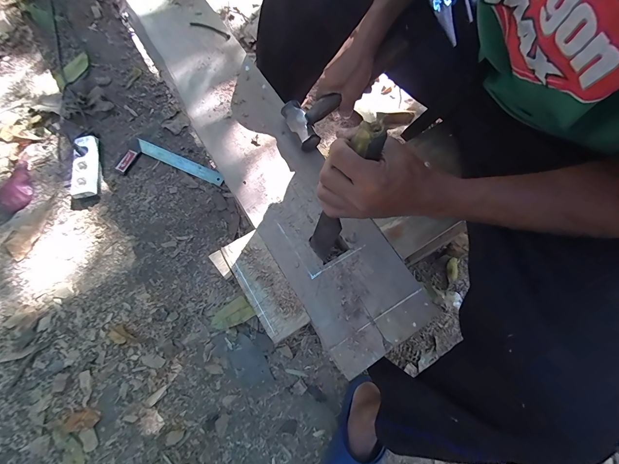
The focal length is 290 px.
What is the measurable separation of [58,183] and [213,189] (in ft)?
1.42

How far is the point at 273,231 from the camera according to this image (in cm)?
48.1

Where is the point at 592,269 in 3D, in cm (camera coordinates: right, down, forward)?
(33.0, 4.4, 33.9)

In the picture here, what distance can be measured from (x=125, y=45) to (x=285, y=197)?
948mm

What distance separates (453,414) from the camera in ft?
1.20

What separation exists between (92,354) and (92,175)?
0.47 m

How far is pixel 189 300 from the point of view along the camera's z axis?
726 mm

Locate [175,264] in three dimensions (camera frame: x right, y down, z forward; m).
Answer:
(-0.350, 0.085, 0.759)

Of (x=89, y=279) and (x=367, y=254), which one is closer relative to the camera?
(x=367, y=254)

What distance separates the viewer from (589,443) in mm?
255

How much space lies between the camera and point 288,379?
0.67 meters

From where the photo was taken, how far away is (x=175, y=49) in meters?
0.61

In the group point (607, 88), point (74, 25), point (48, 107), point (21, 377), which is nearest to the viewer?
point (607, 88)

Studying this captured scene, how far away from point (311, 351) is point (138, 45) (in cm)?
113.4

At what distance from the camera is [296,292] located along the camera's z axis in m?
0.45

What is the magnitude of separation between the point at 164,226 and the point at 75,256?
8.96 inches

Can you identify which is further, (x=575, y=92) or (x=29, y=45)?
(x=29, y=45)

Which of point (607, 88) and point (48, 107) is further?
point (48, 107)

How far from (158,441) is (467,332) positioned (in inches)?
26.08

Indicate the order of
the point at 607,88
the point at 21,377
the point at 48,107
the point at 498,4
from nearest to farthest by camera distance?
1. the point at 607,88
2. the point at 498,4
3. the point at 21,377
4. the point at 48,107

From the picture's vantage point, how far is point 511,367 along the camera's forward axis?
0.35 m

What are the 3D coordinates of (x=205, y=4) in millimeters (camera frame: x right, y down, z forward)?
(-223, -488, 622)

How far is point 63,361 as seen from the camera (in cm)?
65.4
